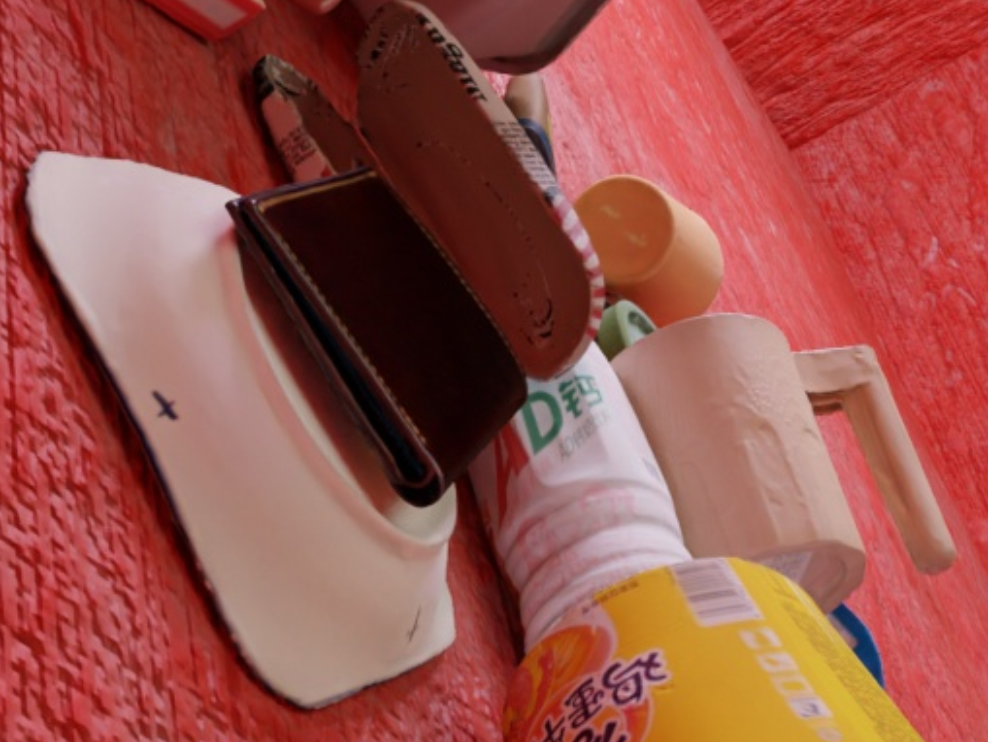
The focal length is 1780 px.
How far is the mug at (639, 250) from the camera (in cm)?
97.8
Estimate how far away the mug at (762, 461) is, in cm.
69.8
